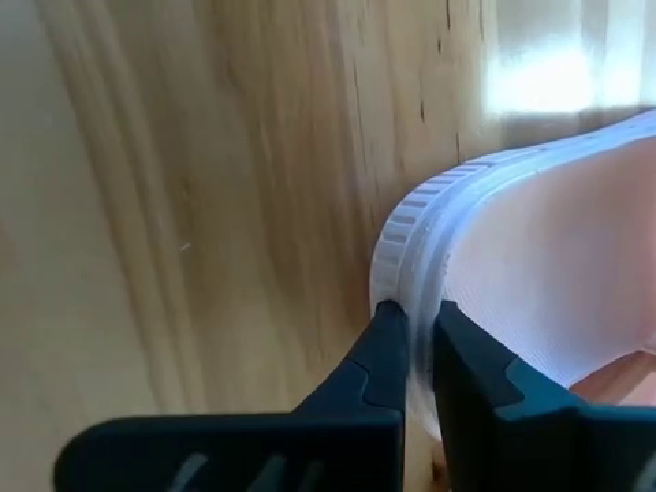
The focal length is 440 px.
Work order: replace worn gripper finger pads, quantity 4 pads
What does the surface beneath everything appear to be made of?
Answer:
Wood
farther from camera: the pale pink slide at x=577, y=260 than point x=274, y=284? Format: JSON
Answer:
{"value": true}
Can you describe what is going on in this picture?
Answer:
A dark two-fingered gripper is at the rim of a pale pink, slipper-like item with a ridged whitish edge, resting on a wooden surface.
The pale pink slide at x=577, y=260 is how far from point x=52, y=335? Use cm. Format: JSON
Answer:
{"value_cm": 16.6}
Please tell me the depth of point x=131, y=342 as seen from the camera. Use cm. Format: JSON
Answer:
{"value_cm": 10.3}
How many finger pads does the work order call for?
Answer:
The work order calls for 4 pads.
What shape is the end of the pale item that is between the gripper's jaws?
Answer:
Rounded, like a curve
